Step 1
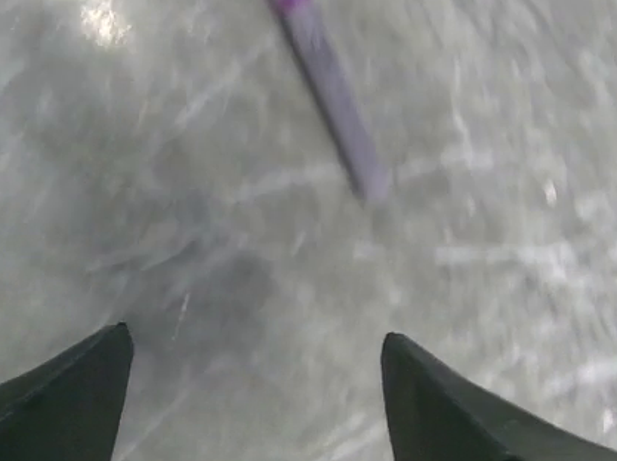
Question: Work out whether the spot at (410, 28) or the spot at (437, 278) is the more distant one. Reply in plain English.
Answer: The spot at (437, 278) is further.

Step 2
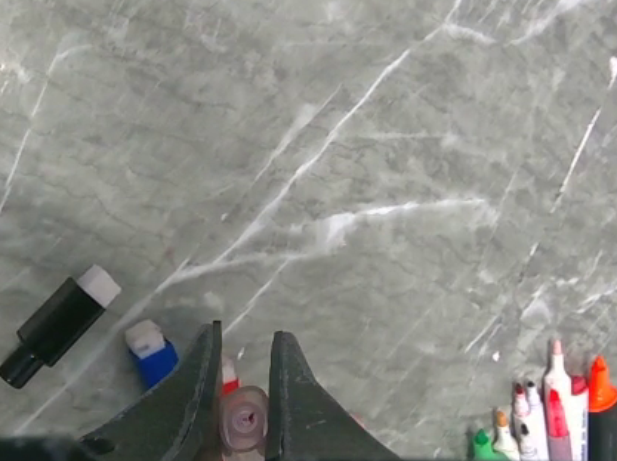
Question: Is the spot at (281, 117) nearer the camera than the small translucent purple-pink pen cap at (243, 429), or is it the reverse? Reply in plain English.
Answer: The small translucent purple-pink pen cap at (243, 429) is in front.

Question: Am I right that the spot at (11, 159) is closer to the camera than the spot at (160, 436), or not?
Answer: no

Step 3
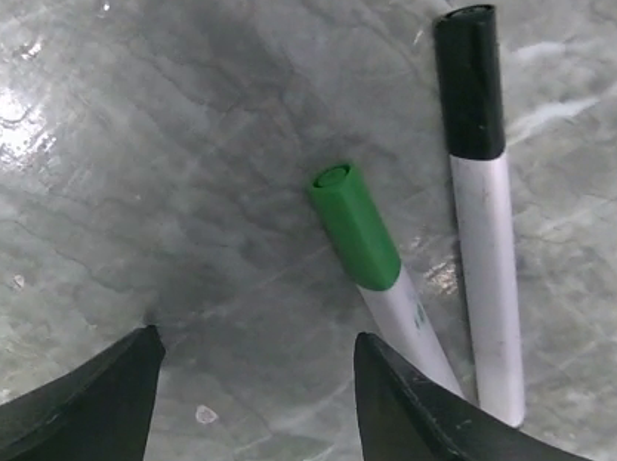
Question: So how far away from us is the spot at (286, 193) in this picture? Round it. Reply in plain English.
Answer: That's 14 centimeters.

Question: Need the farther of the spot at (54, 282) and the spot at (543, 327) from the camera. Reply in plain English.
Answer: The spot at (543, 327).

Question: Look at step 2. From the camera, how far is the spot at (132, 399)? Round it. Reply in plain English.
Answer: I'd say 19 centimeters.

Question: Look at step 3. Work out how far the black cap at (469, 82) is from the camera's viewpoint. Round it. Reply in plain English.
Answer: Depth: 12 centimeters.

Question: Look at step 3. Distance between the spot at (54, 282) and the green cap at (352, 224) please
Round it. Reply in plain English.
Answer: ~7 centimeters

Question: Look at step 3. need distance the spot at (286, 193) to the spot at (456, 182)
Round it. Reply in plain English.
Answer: I'd say 4 centimeters.

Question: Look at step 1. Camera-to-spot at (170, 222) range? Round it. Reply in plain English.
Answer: Looks like 21 centimeters.

